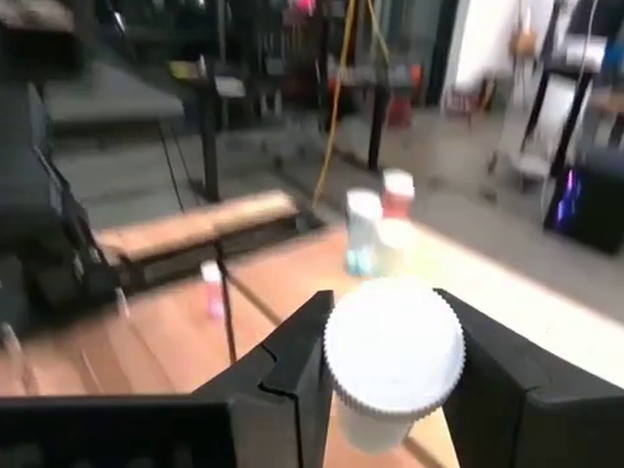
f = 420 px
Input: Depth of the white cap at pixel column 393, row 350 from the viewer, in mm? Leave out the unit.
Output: 77
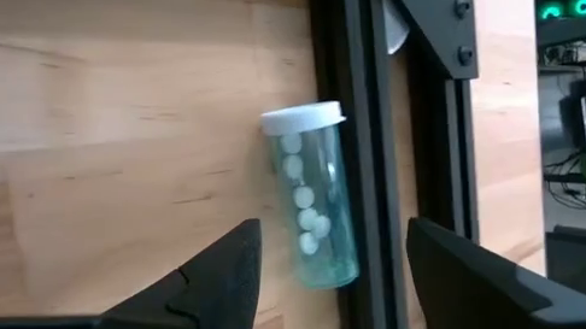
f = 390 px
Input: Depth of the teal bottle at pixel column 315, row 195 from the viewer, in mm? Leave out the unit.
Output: 132
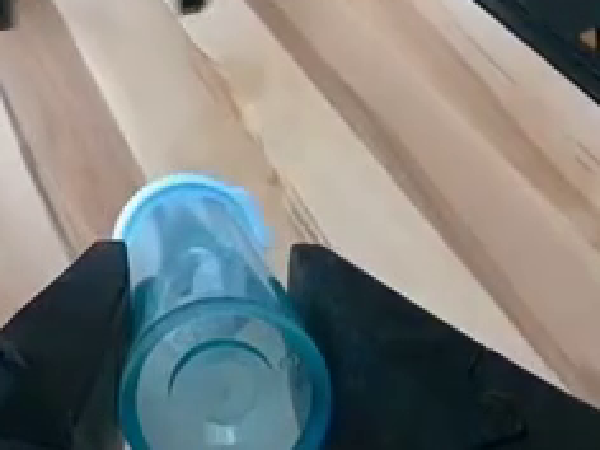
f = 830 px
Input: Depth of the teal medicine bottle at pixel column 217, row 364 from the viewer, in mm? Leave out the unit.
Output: 84
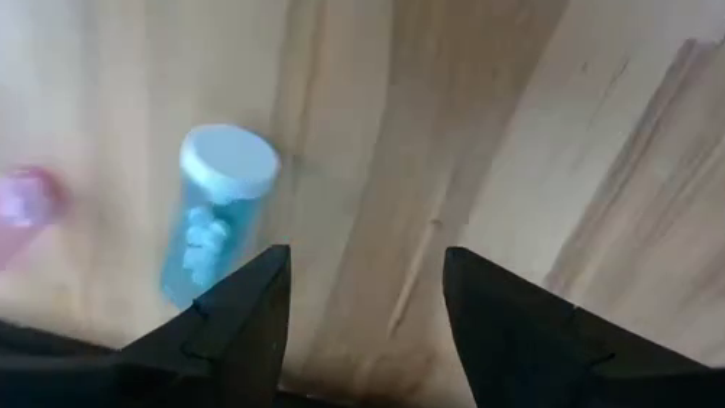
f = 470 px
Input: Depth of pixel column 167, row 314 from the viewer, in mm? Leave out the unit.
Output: 203
